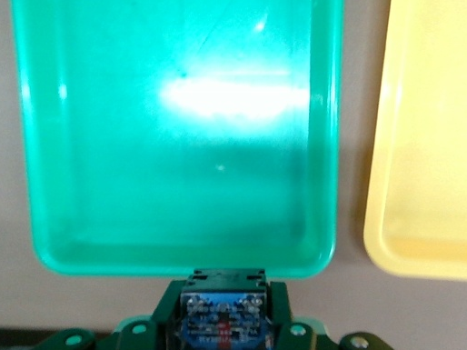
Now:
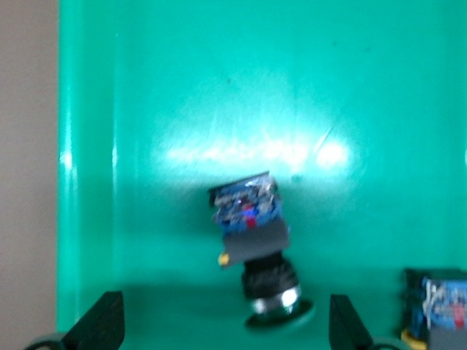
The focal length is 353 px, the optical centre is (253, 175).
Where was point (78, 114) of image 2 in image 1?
[26, 27]
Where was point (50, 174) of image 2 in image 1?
[15, 72]
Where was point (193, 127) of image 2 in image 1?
[110, 38]
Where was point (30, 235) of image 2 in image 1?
[6, 115]
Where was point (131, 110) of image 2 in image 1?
[67, 26]
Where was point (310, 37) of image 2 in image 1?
out of view
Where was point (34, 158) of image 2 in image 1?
[4, 61]
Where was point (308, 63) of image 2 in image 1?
out of view
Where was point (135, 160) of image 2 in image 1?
[72, 62]
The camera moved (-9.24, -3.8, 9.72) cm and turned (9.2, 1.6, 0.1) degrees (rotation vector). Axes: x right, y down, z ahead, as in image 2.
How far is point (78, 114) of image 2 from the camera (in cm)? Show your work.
Same point in image 1: (26, 27)
Lens distortion: small
Without the rotation = (26, 27) rotated by (-9.2, -1.6, -0.1) degrees = (24, 88)
Shift in x = 24 - 78 = -54 px
Pixels from centre = 24 - 253 = -229 px
Depth = (focal length * move right - pixels from centre * move ahead) / shift = (353 * (-9.24) - (-229) * 9.72) / (-54) = (-3261.72 - (-2225.88)) / (-54) = -1035.84 / (-54) = 19.2 cm
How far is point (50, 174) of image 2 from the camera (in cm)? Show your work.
Same point in image 1: (15, 72)
Lens distortion: small
Without the rotation = (15, 72) rotated by (-9.2, -1.6, -0.1) degrees = (8, 130)
Shift in y = 130 - 174 = -44 px
Pixels from centre = 130 - 175 = -45 px
Depth = (focal length * move down - pixels from centre * move ahead) / shift = (353 * (-3.8) - (-45) * 9.72) / (-44) = (-1341.4 - (-437.4)) / (-44) = -904 / (-44) = 20.5 cm
